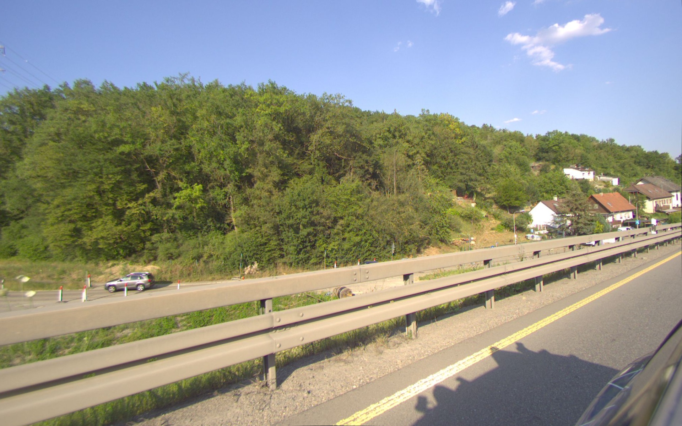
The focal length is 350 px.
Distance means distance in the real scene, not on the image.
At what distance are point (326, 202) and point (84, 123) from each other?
3221cm

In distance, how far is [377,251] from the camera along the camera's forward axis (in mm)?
50568

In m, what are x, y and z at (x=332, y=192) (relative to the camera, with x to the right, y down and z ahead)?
(-0.52, -2.25, 49.50)

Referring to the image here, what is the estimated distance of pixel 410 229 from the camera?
49.8 m

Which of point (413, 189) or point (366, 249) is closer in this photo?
point (366, 249)

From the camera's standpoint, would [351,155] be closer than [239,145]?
No

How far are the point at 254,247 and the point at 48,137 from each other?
30.6m

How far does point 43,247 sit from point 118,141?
17.1 meters

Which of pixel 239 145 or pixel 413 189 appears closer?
pixel 239 145

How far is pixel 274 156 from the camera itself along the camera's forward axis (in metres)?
53.5

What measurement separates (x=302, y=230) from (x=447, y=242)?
3021 centimetres

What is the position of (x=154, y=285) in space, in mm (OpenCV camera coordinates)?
(-19408, 7816, 37557)

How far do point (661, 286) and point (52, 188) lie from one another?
55.5m

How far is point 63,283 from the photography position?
131 ft

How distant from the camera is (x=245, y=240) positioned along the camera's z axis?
4392 cm

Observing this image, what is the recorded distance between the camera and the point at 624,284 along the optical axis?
23.3ft

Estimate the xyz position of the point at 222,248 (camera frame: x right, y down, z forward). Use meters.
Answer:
(-14.21, 4.70, 43.77)

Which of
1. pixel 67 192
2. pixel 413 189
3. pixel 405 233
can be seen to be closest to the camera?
pixel 67 192

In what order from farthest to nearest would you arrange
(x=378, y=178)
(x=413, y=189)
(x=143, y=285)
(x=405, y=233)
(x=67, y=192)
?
1. (x=378, y=178)
2. (x=413, y=189)
3. (x=405, y=233)
4. (x=67, y=192)
5. (x=143, y=285)

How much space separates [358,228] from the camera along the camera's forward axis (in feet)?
158

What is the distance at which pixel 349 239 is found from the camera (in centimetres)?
4840

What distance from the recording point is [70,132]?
43407 millimetres

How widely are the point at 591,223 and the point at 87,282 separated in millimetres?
82910
